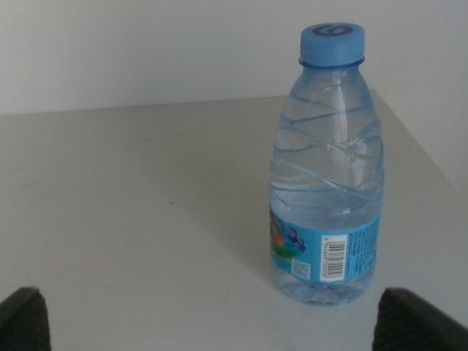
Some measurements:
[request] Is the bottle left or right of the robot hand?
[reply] Right.
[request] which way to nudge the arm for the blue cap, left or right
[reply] Right.
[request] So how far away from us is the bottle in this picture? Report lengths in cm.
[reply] ~30 cm.
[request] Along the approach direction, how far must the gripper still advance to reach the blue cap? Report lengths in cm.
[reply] ~17 cm.
